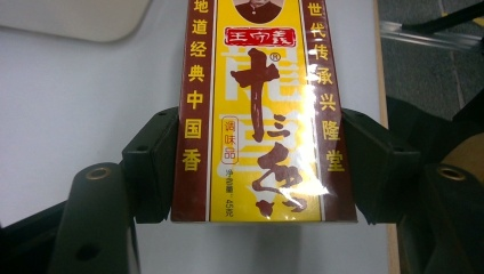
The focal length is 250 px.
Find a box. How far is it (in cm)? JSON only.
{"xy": [263, 170], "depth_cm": 7.4}
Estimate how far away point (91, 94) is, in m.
0.15
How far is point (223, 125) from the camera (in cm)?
7.8
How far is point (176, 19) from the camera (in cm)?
17.5
